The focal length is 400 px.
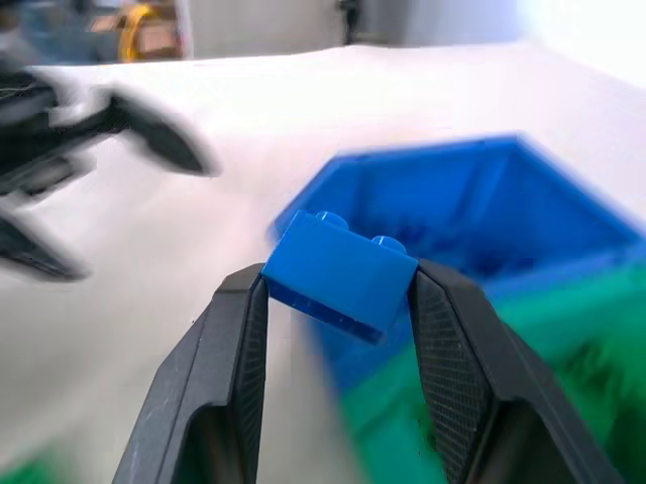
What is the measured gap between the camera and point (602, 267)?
185 millimetres

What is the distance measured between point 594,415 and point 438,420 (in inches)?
6.54

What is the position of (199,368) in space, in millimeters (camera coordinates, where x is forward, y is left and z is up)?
(63, 19, -20)

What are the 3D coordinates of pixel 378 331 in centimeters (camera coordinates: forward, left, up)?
(9.0, -1.4, -2.0)

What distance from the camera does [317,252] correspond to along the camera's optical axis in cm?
9.6

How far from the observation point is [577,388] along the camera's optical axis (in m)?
0.198

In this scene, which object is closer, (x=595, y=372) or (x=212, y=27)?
(x=595, y=372)

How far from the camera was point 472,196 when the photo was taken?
0.285m

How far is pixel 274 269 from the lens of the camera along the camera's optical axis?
94mm

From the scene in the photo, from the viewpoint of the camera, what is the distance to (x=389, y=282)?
0.093 meters

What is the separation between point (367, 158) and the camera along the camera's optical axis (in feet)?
0.770

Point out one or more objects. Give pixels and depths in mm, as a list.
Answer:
- small blue block (338,273): 94 mm

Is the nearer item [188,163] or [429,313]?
[429,313]

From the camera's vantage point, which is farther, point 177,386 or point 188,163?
point 188,163

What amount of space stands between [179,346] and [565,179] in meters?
0.249

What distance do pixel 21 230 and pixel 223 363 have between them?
14.6 centimetres

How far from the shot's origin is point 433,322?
3.15 inches

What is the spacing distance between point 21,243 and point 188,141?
97mm
